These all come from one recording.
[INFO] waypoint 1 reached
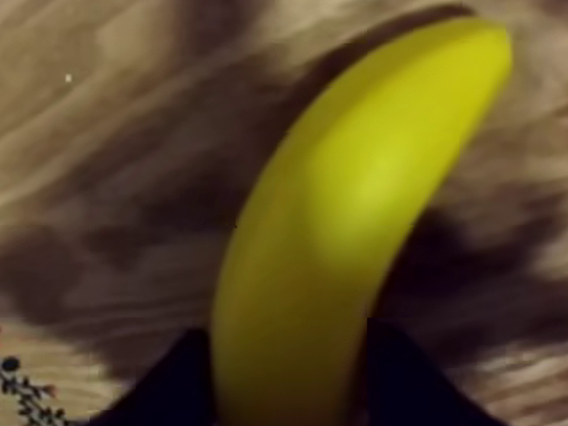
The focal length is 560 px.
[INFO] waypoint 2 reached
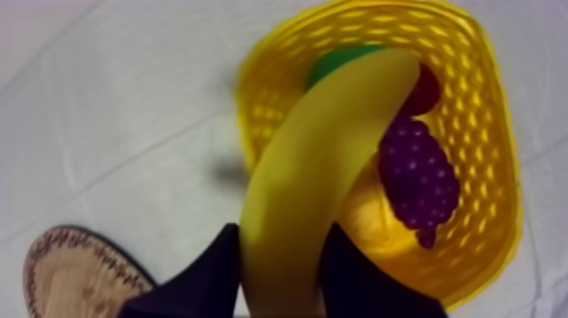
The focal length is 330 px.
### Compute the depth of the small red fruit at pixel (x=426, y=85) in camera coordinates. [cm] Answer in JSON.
{"answer_cm": 24.6}

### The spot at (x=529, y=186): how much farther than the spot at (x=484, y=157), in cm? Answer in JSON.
{"answer_cm": 5.2}

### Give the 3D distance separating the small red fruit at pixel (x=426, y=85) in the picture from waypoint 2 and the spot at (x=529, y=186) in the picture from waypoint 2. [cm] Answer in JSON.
{"answer_cm": 16.7}

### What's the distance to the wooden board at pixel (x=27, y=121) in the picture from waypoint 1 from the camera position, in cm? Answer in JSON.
{"answer_cm": 12.3}

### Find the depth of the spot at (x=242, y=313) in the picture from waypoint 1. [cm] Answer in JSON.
{"answer_cm": 10.0}

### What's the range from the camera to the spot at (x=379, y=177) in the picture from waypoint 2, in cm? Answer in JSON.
{"answer_cm": 27.2}

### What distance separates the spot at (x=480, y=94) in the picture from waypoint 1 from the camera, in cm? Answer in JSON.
{"answer_cm": 9.6}

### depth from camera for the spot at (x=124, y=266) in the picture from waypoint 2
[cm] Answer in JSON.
{"answer_cm": 31.7}

